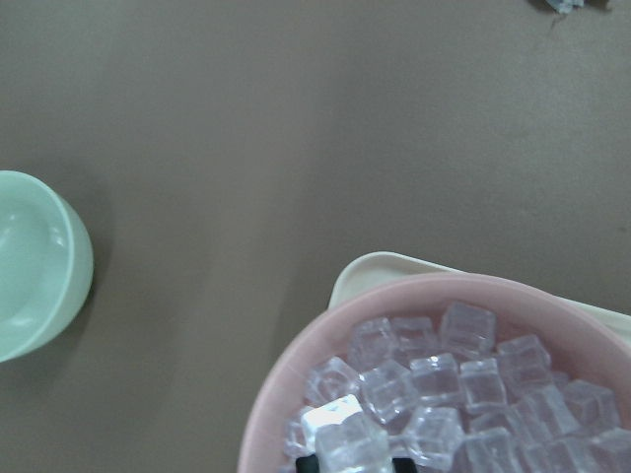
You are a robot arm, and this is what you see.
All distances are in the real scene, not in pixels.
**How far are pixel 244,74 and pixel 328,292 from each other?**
18.9 cm

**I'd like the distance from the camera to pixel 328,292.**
32.1 cm

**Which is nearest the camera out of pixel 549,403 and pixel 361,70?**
pixel 549,403

